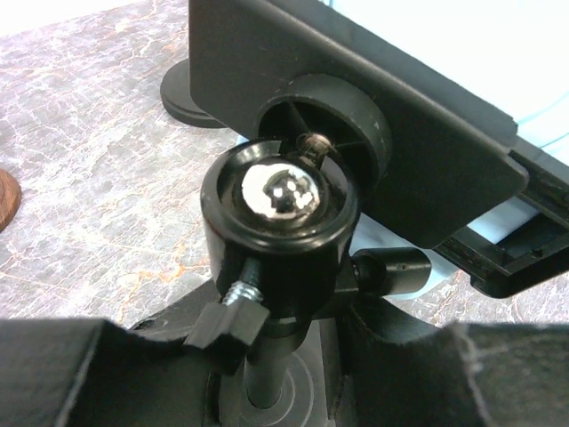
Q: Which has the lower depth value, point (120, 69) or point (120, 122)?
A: point (120, 122)
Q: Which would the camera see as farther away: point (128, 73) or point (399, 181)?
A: point (128, 73)
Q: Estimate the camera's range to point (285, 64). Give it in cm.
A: 7.9cm
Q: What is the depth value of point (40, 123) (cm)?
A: 32.2cm
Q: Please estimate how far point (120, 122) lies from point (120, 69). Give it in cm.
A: 9.3cm
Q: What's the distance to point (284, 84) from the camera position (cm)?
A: 8.2cm
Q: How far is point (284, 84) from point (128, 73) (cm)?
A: 36.6cm
